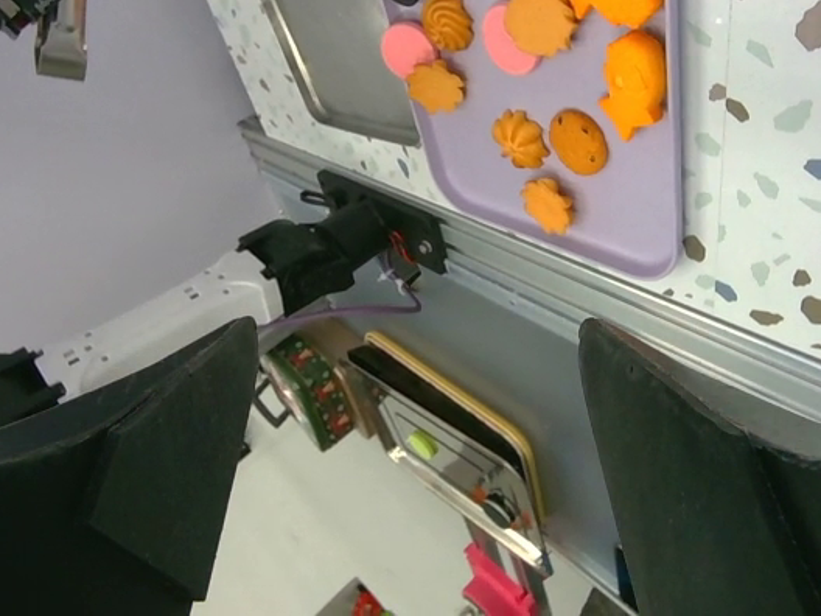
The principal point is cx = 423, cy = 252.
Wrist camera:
How would the fingertips need to move, in mm along the camera axes x right, y up, z backward, to reach the orange flower cookie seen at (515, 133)? Give x, y, z. (63, 97, -255)
What would the camera-frame (x right, y up, z backward) coordinates of the pink round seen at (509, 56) be, in mm, if you shifted the origin to the gripper's fingertips? (54, 137, -223)
